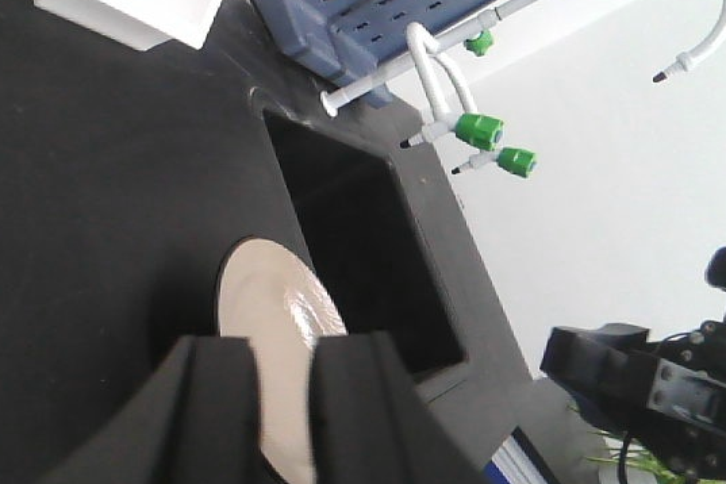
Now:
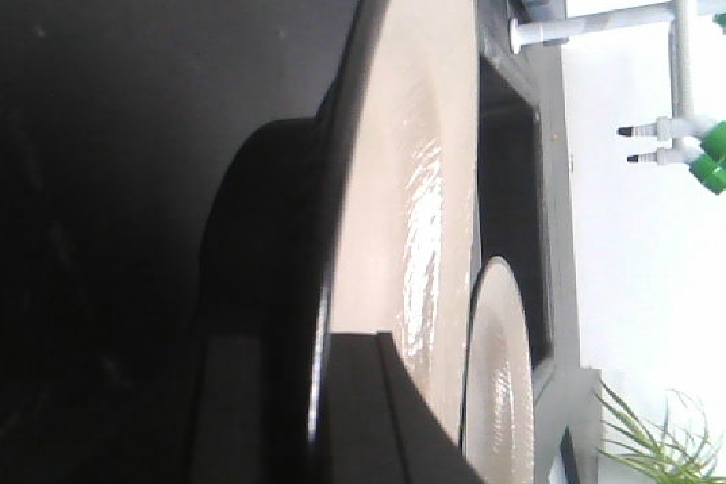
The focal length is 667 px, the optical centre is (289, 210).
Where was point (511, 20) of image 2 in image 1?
[321, 93]
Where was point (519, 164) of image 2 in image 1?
[389, 206]
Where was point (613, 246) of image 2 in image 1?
[523, 262]
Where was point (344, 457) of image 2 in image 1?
on the gripper
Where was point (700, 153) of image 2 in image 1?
[502, 146]
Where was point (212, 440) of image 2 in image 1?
on the gripper
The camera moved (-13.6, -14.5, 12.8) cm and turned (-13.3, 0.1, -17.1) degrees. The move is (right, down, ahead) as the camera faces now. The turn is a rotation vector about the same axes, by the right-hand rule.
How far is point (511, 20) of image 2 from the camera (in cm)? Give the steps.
Same point in image 1: (321, 93)
Lens distortion: small
Corrected for the turn = (321, 93) rotated by (13.3, -0.1, 17.1) degrees = (381, -58)
Parallax in x = 381 − 511 = -130 px
Pixels from centre = 381 − 289 = 92 px
Depth = (focal length × move right − pixels from centre × move ahead) ÷ parallax = (667 × (-13.6) − 92 × 12.8) ÷ (-130) = (-9071.2 − 1177.6) ÷ (-130) = -10248.8 ÷ (-130) = 78.8 cm
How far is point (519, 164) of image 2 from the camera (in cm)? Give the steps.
Same point in image 1: (389, 206)
Lens distortion: small
Corrected for the turn = (389, 206) rotated by (13.3, -0.1, 17.1) degrees = (410, 81)
Parallax in x = 410 − 519 = -109 px
Pixels from centre = 410 − 289 = 121 px
Depth = (focal length × move right − pixels from centre × move ahead) ÷ parallax = (667 × (-13.6) − 121 × 12.8) ÷ (-109) = (-9071.2 − 1548.8) ÷ (-109) = -10620 ÷ (-109) = 97.4 cm
